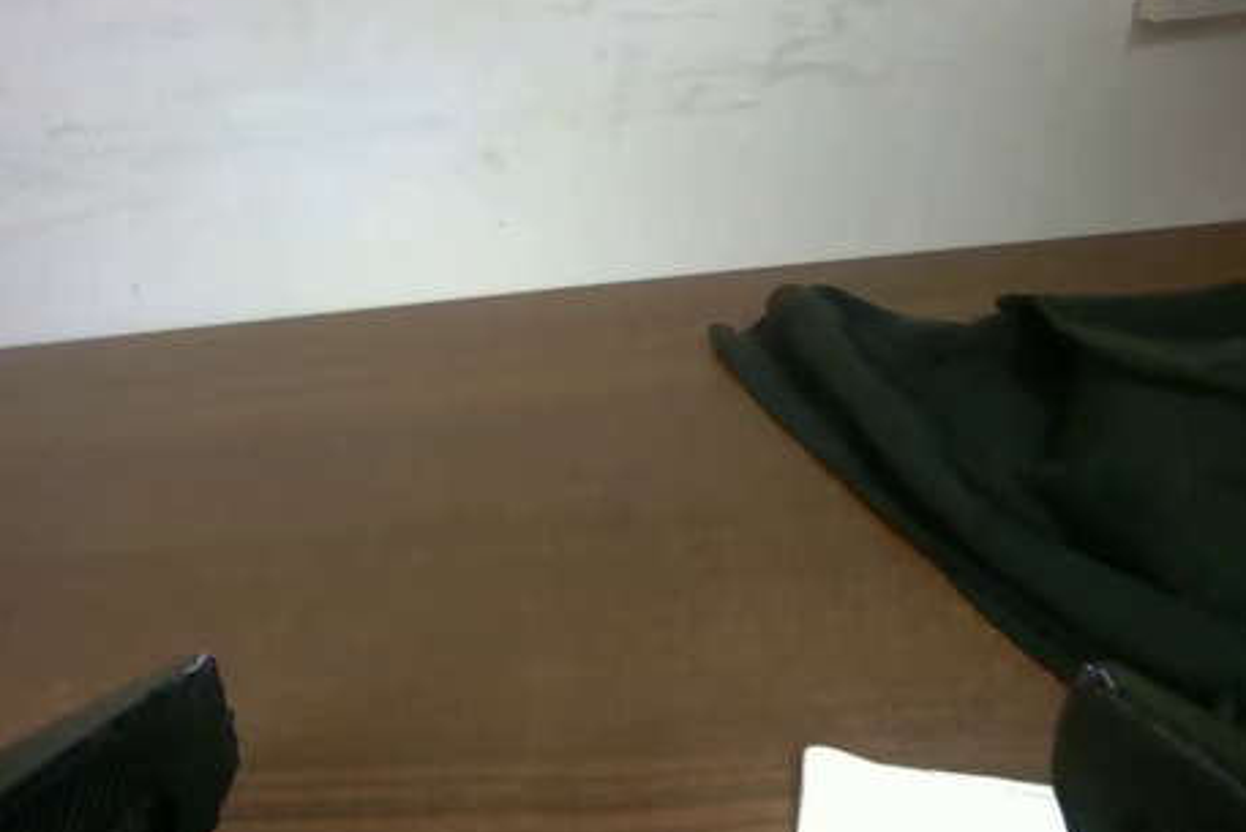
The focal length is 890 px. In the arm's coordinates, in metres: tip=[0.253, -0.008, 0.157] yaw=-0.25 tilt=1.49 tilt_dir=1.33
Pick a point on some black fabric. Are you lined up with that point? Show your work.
Black fabric: at (1206, 492)
Spot straight below the gripper: below the image
Offset right in the image ≈ 0.183 m
Offset up in the image ≈ 0.183 m
Image right, in the arm's axes = (cos(yaw), sin(yaw)) = (cos(-0.25), sin(-0.25)) = (0.969, -0.247)
Image up, in the arm's axes = (-sin(yaw), cos(yaw)) = (0.247, 0.969)
Move = offset right * image right + offset up * image up = 0.183 * (0.969, -0.247) + 0.183 * (0.247, 0.969) = (0.223, 0.132) m
Goal = tip + move = (0.253, -0.008) + (0.223, 0.132) = (0.476, 0.124) m
Distance to move = sqrt(0.223^2 + 0.132^2) = 0.259 m
Lined up (within 0.02 m)? 0.259 >= 0.02, so no
